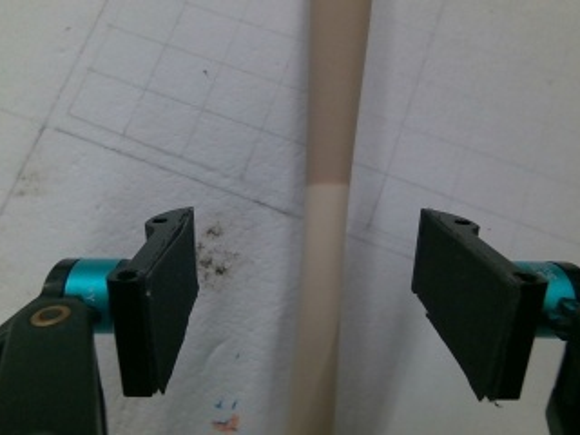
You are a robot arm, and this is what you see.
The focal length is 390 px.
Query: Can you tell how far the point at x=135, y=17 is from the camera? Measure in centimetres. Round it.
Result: Around 15 cm.
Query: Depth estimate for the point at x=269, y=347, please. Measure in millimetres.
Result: Around 129 mm.
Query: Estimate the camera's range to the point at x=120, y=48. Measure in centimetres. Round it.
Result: Around 15 cm.
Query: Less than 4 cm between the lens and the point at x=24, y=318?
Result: No.
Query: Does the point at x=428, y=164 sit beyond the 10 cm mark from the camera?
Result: Yes.
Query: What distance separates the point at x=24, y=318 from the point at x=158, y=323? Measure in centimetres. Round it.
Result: Around 2 cm.
